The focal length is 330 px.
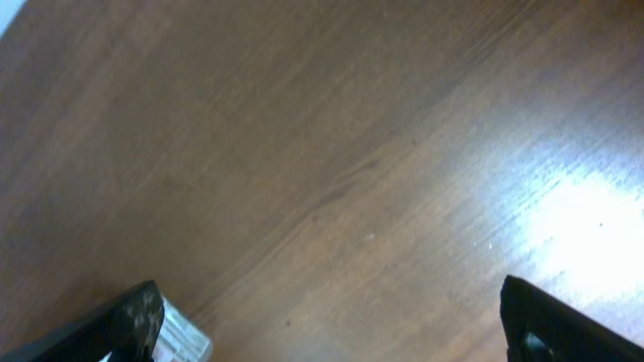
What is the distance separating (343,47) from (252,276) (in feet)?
0.950

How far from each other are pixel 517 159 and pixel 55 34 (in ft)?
1.803

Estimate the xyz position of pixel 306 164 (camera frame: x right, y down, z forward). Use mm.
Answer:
(-15, -18, 377)

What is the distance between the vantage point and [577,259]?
364mm

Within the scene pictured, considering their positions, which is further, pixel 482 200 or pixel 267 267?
pixel 267 267

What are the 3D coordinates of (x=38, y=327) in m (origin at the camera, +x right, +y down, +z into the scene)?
(-0.389, 0.205, 0.450)

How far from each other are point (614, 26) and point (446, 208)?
0.800ft

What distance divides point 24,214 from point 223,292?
284 millimetres

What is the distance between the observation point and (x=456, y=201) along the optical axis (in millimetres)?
367

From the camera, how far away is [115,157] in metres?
0.399

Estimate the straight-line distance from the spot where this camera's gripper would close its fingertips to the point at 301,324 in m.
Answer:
0.348

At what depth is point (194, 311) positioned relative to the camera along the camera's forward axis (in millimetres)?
421

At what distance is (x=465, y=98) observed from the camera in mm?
349

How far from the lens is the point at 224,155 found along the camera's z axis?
1.261 ft

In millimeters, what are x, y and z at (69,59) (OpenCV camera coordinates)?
(-298, -144, 386)

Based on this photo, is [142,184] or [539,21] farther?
[142,184]

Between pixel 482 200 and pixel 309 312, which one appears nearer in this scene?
pixel 482 200

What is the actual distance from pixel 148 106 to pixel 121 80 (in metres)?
0.044

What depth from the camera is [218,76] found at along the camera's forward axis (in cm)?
37.1

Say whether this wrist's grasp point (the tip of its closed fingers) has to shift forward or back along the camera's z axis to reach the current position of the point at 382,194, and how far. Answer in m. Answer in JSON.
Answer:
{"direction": "forward", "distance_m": 0.279}

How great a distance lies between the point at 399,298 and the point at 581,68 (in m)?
0.315

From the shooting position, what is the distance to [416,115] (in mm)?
356

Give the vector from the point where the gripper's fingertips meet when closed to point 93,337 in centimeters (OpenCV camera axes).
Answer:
(-4.4, -0.4, -3.2)

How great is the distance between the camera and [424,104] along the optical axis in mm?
354

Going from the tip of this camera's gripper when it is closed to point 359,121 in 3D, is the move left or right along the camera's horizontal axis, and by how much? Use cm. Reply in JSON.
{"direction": "right", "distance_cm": 4.5}
